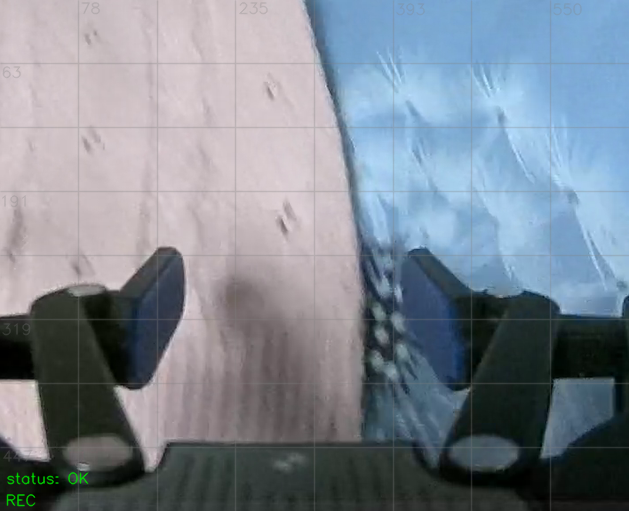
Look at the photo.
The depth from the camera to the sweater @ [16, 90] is 249 mm.
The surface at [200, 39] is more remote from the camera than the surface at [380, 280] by 39 mm.
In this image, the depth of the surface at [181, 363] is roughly 201 mm.
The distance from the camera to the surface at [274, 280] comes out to 204 mm.
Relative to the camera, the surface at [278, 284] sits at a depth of 203 mm.
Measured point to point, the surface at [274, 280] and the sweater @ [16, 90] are 141 mm apart.
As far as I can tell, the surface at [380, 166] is 214 mm from the camera.
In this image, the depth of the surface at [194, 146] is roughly 224 mm.
